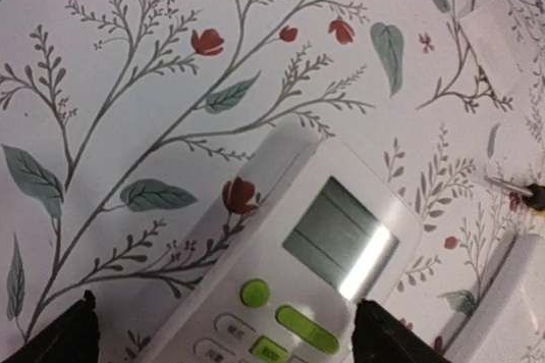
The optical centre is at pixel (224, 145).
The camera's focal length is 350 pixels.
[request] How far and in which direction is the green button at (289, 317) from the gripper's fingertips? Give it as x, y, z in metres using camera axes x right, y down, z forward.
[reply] [0.019, -0.001, -0.001]
